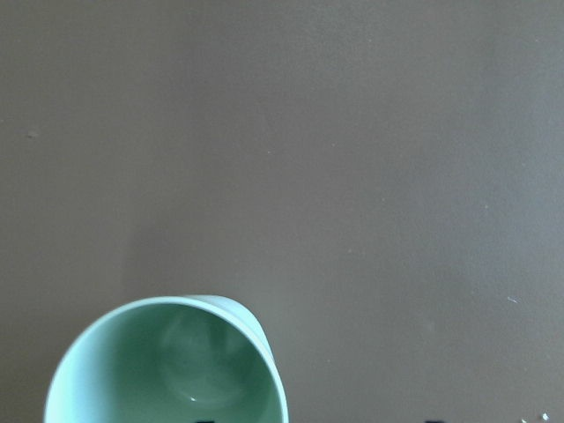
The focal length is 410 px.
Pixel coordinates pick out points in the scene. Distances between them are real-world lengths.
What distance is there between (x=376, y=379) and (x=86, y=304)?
14.8 cm

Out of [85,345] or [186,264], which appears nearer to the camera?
[85,345]

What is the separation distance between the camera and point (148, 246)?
0.20 m

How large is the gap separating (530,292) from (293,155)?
13.9 cm

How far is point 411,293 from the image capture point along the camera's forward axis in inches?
8.05

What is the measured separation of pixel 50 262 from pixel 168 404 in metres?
0.09

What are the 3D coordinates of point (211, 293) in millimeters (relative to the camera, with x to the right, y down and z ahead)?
(-35, 42, 202)

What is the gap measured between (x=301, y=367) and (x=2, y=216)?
0.17m

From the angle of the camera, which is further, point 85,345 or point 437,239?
point 437,239

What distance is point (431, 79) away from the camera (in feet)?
0.69

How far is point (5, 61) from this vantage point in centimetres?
20.7

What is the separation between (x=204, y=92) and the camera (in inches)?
8.19

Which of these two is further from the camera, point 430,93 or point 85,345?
point 430,93

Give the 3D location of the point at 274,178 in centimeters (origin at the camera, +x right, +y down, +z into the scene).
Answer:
(-0.4, -1.6, 20.6)

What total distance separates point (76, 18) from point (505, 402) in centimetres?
29.2

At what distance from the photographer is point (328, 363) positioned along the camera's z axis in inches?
7.93

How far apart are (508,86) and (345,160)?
3.70 inches

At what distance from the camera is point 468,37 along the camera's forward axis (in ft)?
0.70

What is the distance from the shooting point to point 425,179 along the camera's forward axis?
208 millimetres

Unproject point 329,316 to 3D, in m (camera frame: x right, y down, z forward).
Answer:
(0.023, 0.053, 0.203)

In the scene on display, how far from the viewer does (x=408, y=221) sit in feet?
0.68
